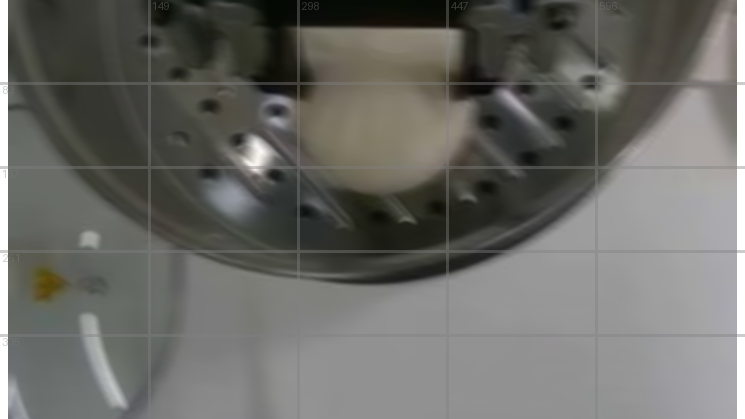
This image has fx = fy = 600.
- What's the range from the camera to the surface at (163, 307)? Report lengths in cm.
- 46.5 cm
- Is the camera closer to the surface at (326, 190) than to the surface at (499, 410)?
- yes
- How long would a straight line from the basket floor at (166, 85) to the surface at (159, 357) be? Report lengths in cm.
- 23.6 cm
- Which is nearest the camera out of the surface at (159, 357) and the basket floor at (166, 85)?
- the basket floor at (166, 85)
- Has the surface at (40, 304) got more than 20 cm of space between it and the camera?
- yes
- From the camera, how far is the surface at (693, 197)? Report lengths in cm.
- 39.0 cm
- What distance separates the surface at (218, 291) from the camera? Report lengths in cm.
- 45.7 cm
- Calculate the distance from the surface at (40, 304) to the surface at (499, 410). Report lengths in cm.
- 36.5 cm
